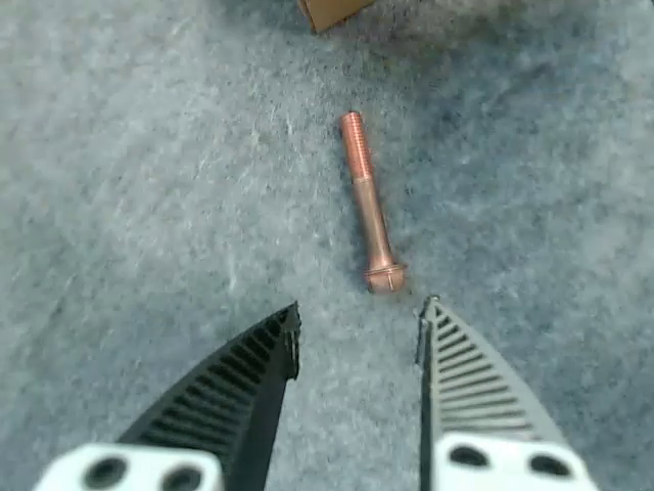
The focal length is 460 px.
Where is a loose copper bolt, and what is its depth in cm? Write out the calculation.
Position in the image: (370, 208)
Opposite edges: (352, 111), (388, 292)
Span in pixels = √((388 − 352)² + (292 − 111)²) = 185 px
True span ≈ 7.6 cm
Depth = focal length × true span ÷ span in pixels = 460 × 7.6 ÷ 185 = 18.9 cm
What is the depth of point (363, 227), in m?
0.191
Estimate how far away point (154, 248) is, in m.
0.212
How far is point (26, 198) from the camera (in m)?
0.224
